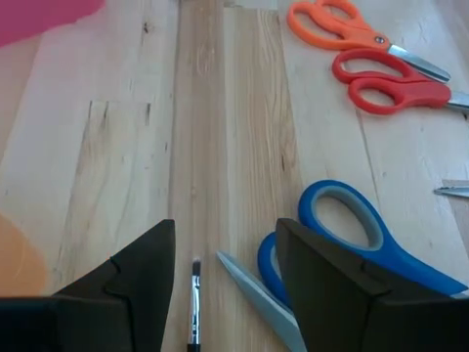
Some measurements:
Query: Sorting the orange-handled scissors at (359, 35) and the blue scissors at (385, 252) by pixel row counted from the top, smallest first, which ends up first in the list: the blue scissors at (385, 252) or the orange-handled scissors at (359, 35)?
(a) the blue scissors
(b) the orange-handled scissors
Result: (b)
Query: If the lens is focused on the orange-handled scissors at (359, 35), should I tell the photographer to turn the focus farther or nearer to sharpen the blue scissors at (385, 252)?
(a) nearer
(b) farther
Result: (a)
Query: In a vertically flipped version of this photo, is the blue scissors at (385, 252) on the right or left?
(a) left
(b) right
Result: (b)
